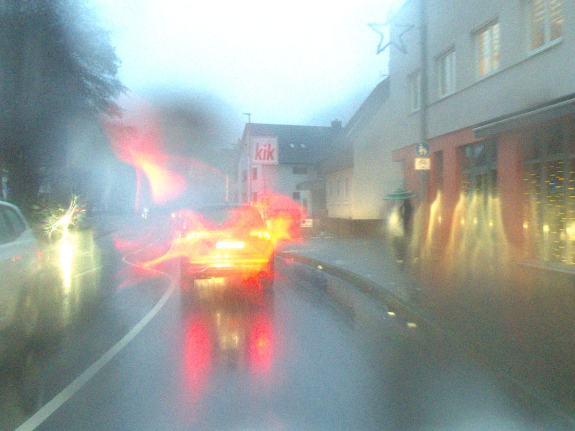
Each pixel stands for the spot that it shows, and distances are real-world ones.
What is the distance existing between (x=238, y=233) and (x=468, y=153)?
9072 millimetres

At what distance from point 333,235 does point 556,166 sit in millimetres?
20861

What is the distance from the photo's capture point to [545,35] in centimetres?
1398

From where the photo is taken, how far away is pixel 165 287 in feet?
41.1

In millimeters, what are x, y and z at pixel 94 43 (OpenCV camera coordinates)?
(-11304, -9610, 40725)

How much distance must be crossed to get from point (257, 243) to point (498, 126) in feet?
21.9

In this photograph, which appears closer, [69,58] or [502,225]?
[502,225]

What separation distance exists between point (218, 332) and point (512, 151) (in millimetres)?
7842

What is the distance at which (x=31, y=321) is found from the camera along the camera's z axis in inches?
321

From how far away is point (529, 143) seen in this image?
60.0 feet

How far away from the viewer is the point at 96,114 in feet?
131

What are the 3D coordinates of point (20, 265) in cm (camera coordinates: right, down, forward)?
(-293, 52, 774)

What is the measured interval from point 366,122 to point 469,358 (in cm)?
2867

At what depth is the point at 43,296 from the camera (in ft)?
26.9

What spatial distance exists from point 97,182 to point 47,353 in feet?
142

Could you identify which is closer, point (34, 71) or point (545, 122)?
point (545, 122)

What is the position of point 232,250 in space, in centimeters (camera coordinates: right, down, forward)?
(-99, 61, 1259)

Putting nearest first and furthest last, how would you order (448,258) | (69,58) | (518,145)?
(518,145)
(448,258)
(69,58)

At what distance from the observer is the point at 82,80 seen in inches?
1565

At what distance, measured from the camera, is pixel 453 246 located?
19.5 meters

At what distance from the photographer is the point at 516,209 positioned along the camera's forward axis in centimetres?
1525

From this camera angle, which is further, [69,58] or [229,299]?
[69,58]

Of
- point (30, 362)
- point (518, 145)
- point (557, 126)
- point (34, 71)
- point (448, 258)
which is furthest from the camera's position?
point (34, 71)
